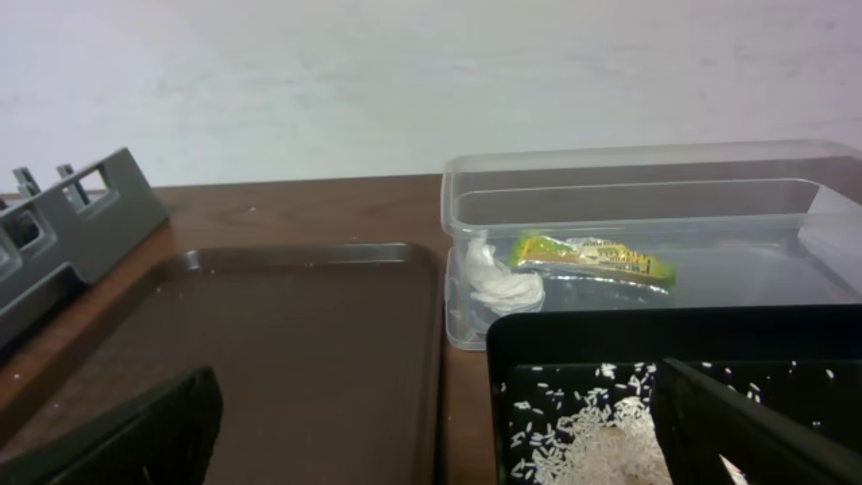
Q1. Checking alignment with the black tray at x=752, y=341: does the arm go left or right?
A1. Right.

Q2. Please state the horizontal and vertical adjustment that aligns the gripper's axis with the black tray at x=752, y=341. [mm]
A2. The alignment correction needed for the black tray at x=752, y=341 in gripper coordinates is 215 millimeters to the right and 109 millimeters down.

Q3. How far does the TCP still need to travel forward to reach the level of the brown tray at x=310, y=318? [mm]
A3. 237 millimeters in the pointing direction.

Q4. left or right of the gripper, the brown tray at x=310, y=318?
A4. Going by the photo, left.

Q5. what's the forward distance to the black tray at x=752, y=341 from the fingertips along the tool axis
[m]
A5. 0.164 meters or so.

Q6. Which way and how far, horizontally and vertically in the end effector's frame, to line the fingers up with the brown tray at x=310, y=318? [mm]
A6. Move the gripper 100 millimeters to the left and 143 millimeters down.

